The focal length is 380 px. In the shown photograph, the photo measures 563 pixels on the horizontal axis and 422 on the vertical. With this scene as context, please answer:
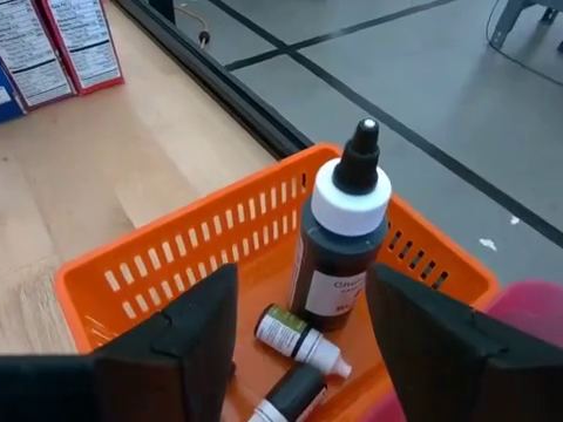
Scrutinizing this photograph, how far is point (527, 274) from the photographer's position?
1240 mm

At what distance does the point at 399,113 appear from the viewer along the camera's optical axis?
1785 millimetres

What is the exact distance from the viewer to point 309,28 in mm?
2305

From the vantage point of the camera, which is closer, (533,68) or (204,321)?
(204,321)

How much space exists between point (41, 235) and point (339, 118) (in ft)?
5.311

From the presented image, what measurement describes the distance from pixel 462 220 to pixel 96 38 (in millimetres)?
1348

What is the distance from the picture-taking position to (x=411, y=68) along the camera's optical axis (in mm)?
2059

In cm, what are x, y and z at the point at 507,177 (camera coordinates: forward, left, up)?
(153.9, -89.6, 13.3)

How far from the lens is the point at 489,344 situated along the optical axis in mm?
62

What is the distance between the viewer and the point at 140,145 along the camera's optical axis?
288 millimetres

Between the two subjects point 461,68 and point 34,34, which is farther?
point 461,68

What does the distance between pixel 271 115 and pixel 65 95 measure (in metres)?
0.184

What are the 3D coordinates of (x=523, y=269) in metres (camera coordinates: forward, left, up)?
(1.253, -0.783, -0.188)

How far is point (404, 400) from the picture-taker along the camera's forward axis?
0.280 feet

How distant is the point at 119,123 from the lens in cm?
30.4

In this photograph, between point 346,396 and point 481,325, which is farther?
point 346,396

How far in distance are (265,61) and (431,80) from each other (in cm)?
86.8
